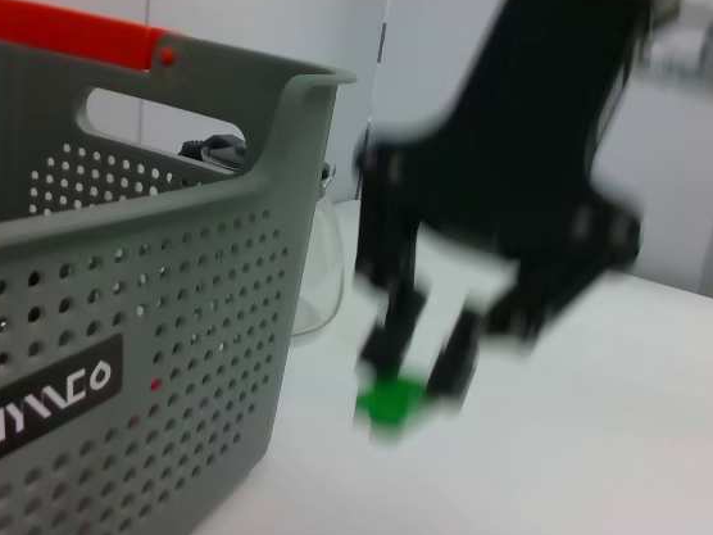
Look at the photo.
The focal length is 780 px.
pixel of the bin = 114,370
